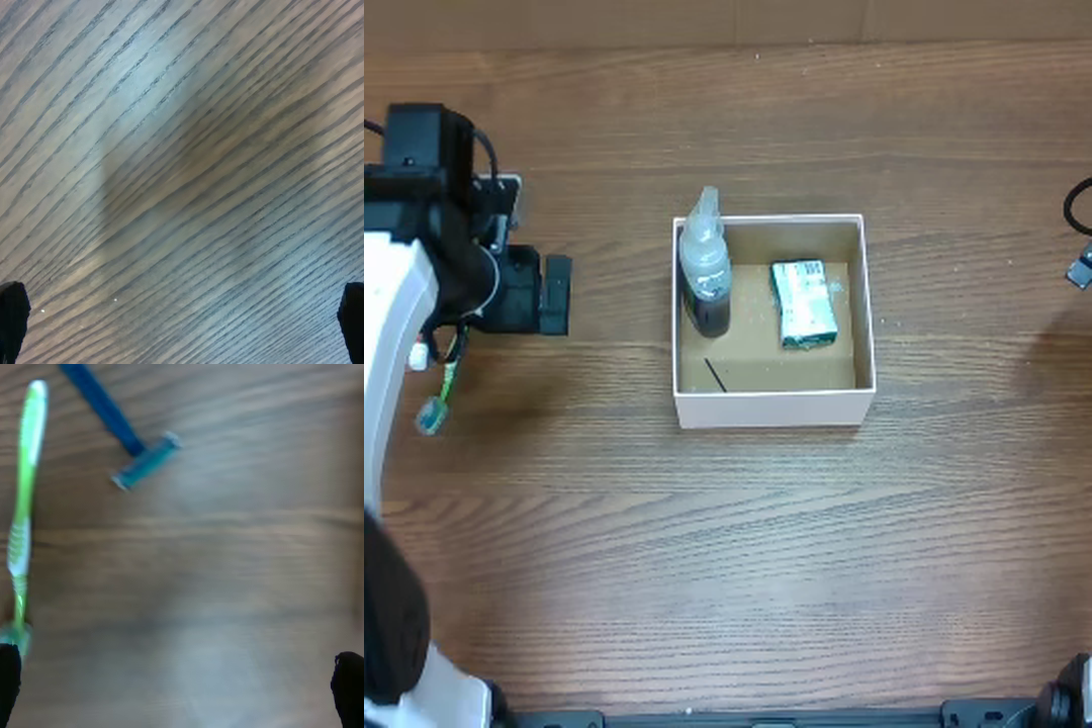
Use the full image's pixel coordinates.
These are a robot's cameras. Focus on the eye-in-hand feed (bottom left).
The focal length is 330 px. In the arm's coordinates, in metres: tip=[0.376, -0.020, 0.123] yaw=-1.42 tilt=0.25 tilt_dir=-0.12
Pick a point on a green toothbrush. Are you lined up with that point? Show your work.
Green toothbrush: pixel (24, 515)
Going straight down, the gripper lands at: (160, 555)
Gap right in the image ≈ -0.085 m
Gap up in the image ≈ 0.028 m
Image right, in the arm's axes = (cos(yaw), sin(yaw)) = (cos(-1.42), sin(-1.42)) = (0.150, -0.989)
Image up, in the arm's axes = (-sin(yaw), cos(yaw)) = (0.989, 0.150)
Move = gap right × image right + gap up × image up = -0.085 × (0.150, -0.989) + 0.028 × (0.989, 0.150) = (0.015, 0.088) m
Goal = tip + move = (0.376, -0.020) + (0.015, 0.088) = (0.391, 0.068) m
Length of the move = √(0.015² + 0.088²) = 0.089 m
Lined up (within 0.02 m)? 0.089 ≥ 0.02, so no
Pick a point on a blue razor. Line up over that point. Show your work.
Blue razor: pixel (125, 435)
Going straight down, the gripper lands at: (160, 555)
Gap right in the image ≈ -0.022 m
Gap up in the image ≈ 0.077 m
Image right, in the arm's axes = (cos(yaw), sin(yaw)) = (cos(-1.42), sin(-1.42)) = (0.150, -0.989)
Image up, in the arm's axes = (-sin(yaw), cos(yaw)) = (0.989, 0.150)
Move = gap right × image right + gap up × image up = -0.022 × (0.150, -0.989) + 0.077 × (0.989, 0.150) = (0.073, 0.033) m
Goal = tip + move = (0.376, -0.020) + (0.073, 0.033) = (0.449, 0.013) m
Length of the move = √(0.073² + 0.033²) = 0.080 m
Lined up already (within 0.02 m)? 0.080 ≥ 0.02, so no
